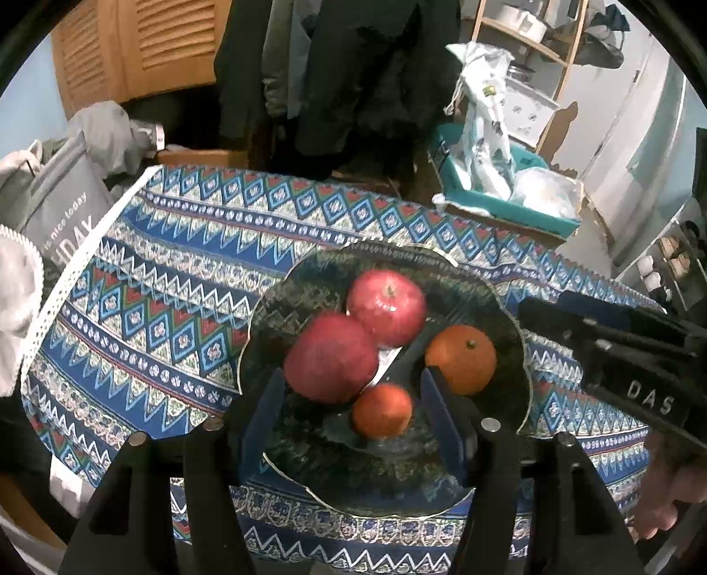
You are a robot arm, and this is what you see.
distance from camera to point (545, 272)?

319 millimeters

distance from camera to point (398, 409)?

182 millimeters

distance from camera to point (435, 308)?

271 millimeters

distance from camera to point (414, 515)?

135 millimeters

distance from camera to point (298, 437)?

200 millimeters

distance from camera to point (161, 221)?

293 millimeters

